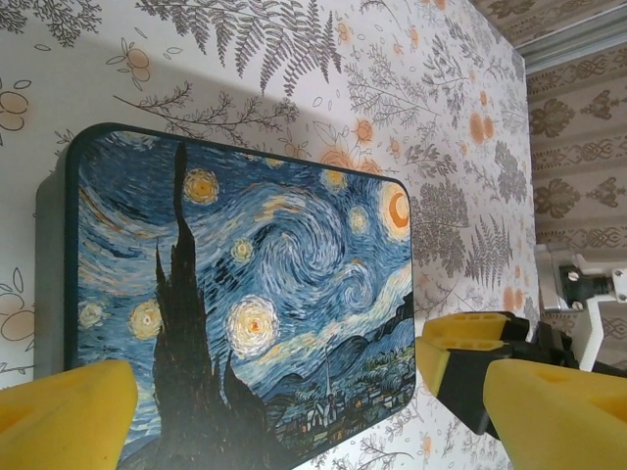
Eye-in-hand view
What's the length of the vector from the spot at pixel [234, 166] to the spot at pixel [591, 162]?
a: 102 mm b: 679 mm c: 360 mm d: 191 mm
b
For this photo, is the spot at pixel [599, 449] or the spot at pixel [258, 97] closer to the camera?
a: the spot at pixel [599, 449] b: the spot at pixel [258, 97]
a
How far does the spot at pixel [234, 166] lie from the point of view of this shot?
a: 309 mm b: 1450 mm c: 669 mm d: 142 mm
d
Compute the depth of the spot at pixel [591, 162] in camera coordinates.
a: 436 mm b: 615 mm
b
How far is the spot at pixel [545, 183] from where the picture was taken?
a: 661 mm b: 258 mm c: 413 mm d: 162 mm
a
